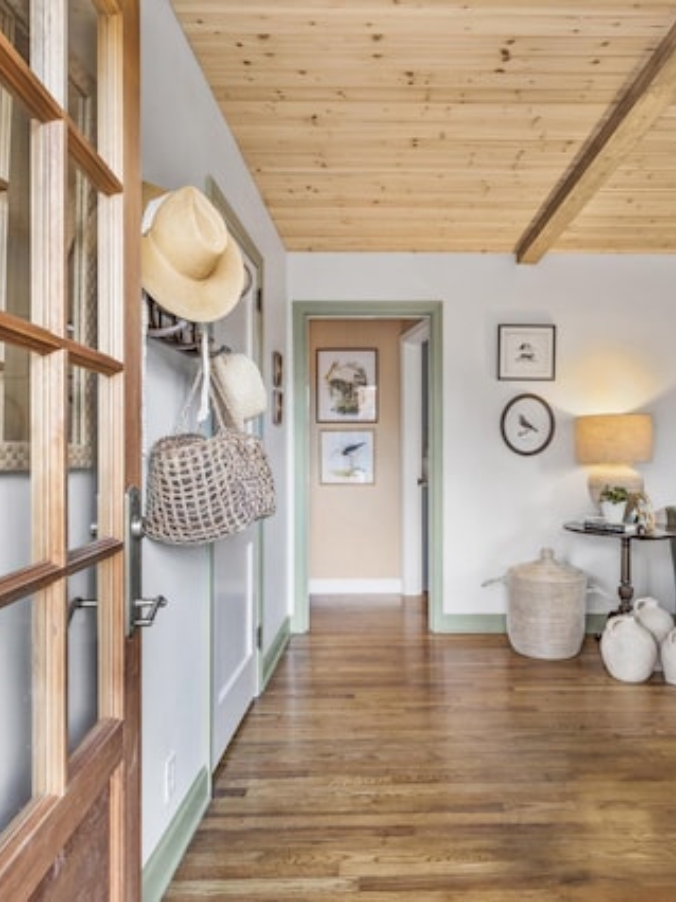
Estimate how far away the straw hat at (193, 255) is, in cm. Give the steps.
Edge pixels: (193, 186), (194, 323)
Real span ≈ 28.8 cm
Span in the image = sqrt((194 - 193)^2 + (323 - 186)^2) = 137 px
Focal length ≈ 600 px
Depth = focal length * real span / span in the image = 600 * 28.8 / 137 = 126.1 cm
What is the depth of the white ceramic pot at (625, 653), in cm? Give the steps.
Edge pixels: (629, 614), (629, 683)
Real span ≈ 35.4 cm
Span in the image = 683 - 614 = 69 px
Depth = focal length * real span / span in the image = 600 * 35.4 / 69 = 307.8 cm
